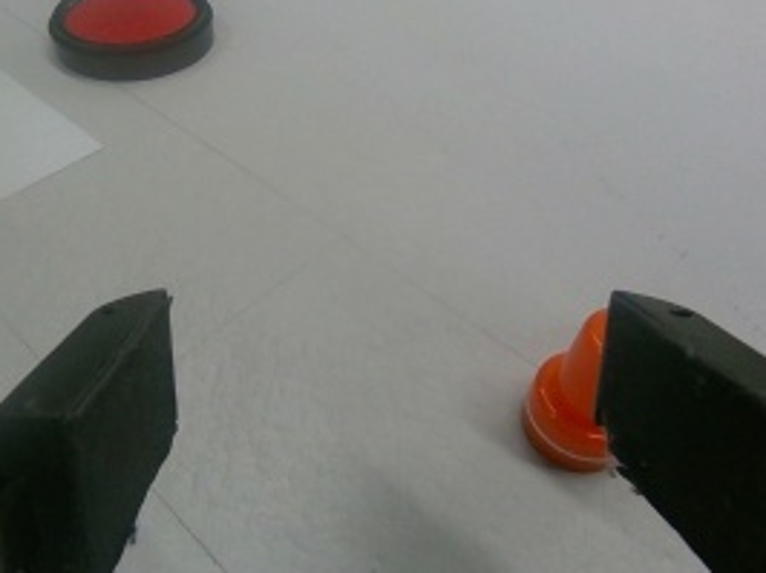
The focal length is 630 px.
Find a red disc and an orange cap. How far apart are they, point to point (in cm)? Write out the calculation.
Red disc: at (125, 15), depth: about 26.8 cm
Orange cap: at (565, 436), depth: about 14.3 cm
Difference across the image: about 20.9 cm
Depth difference = 26.8 - 14.3 = 12.5 cm
Distance = sqrt(difference across the image^2 + depth difference^2) = sqrt(20.9^2 + 12.5^2) = 24.4 cm
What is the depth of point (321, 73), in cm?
26.2
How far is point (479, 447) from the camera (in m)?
0.152
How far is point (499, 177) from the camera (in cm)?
22.0
